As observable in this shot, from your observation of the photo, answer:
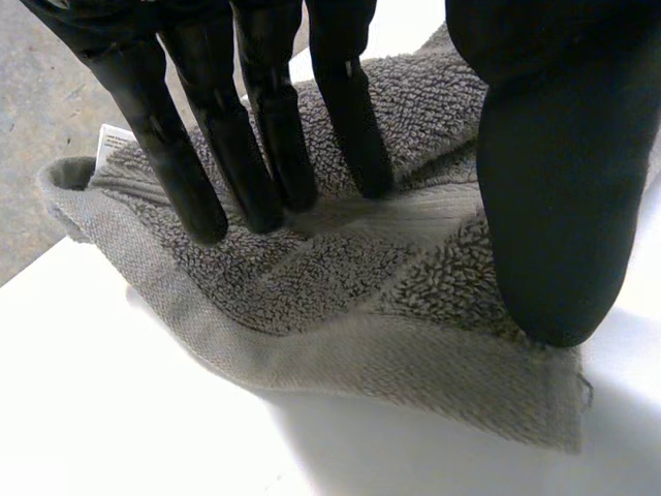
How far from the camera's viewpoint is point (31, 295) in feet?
1.505

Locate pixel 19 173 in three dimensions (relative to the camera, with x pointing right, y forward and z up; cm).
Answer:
(-44.5, 57.2, 11.2)

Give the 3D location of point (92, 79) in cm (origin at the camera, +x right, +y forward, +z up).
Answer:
(-34.9, 58.6, 25.2)

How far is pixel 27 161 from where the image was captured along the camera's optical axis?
573 millimetres

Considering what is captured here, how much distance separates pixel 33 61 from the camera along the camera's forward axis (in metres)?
0.549

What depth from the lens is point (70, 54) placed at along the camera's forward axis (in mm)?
567

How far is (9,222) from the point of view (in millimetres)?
581

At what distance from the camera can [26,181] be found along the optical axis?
57.8 cm

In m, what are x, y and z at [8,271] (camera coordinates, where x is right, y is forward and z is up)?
(-0.478, 0.595, -0.029)

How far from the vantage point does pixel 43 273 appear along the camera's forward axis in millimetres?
508

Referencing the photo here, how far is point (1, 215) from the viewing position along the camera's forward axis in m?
0.574

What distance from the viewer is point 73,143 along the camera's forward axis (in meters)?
0.596
